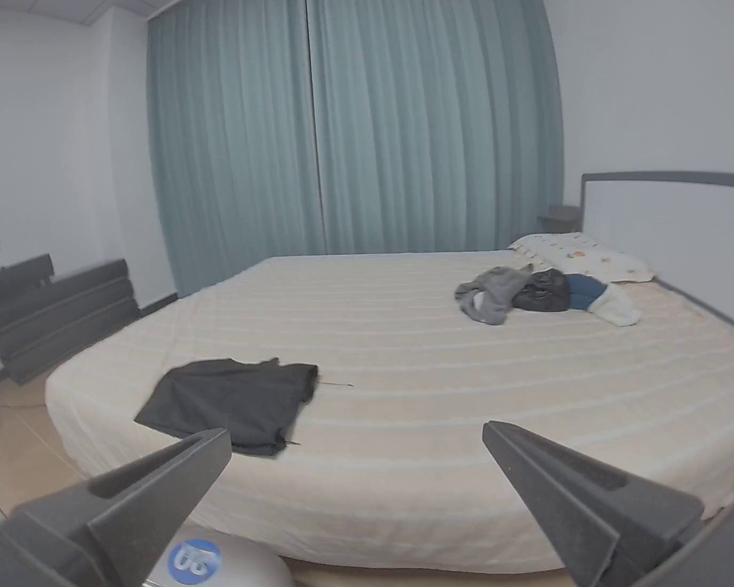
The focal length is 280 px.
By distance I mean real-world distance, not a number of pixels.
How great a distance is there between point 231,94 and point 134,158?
1042 millimetres

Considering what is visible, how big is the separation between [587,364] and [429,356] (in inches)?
13.43

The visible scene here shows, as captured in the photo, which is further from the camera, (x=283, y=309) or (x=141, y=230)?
(x=141, y=230)

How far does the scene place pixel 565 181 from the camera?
157.1 cm

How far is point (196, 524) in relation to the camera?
39.1 cm

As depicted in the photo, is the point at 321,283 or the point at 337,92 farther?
the point at 337,92

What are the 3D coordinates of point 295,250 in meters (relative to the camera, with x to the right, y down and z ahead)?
(-0.542, -0.324, 2.042)

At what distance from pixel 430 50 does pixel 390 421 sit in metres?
2.076

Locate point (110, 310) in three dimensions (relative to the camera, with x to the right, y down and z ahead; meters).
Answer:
(-2.034, 0.137, 1.680)

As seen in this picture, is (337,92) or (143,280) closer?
(337,92)

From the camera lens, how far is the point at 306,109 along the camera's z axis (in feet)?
5.530

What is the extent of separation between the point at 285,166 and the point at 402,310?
1.569 metres

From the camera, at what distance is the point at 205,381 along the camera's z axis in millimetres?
498

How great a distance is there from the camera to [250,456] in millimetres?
350

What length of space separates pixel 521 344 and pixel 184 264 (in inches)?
106.35

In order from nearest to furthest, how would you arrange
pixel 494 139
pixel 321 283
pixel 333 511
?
pixel 333 511 → pixel 321 283 → pixel 494 139

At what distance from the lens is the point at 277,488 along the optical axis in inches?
12.85

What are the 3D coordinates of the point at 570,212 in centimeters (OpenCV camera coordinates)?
(128.8, -50.9, 150.0)

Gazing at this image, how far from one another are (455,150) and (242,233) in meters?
1.692

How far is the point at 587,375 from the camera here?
1.483 ft

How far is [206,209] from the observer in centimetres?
206.9

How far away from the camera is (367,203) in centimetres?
184.5

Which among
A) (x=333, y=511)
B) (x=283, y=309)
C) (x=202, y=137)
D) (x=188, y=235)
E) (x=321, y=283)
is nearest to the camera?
(x=333, y=511)
